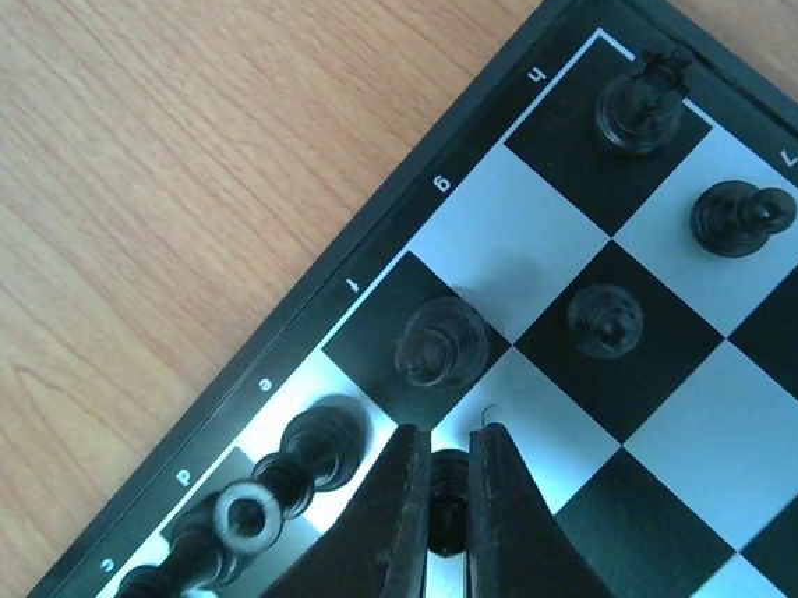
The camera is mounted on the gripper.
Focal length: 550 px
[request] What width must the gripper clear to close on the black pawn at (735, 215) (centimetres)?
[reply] The black pawn at (735, 215): about 1.5 centimetres.
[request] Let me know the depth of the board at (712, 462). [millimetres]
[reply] I'd estimate 114 millimetres.
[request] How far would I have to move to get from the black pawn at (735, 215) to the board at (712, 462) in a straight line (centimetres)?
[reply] Best guess: 5.3 centimetres.
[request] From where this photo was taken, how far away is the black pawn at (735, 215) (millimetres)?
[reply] 99 millimetres or so.
